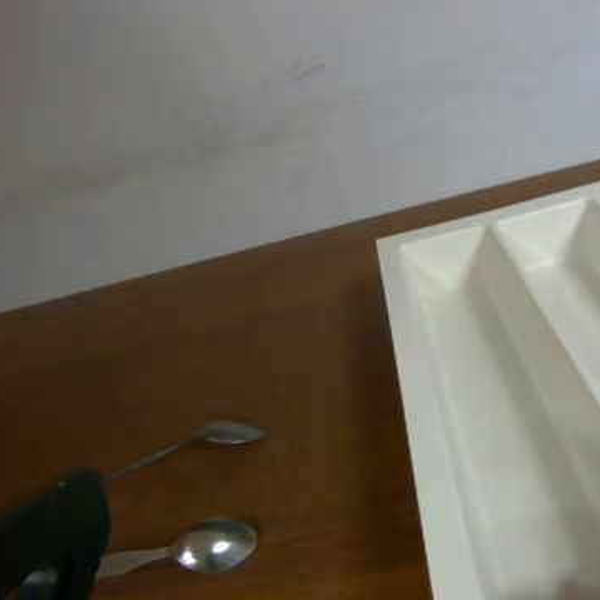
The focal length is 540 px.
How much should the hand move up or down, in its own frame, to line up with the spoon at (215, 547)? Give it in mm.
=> Down by 170 mm
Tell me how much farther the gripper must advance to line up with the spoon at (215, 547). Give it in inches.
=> 5.0 in
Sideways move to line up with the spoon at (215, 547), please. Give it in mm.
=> Left by 79 mm
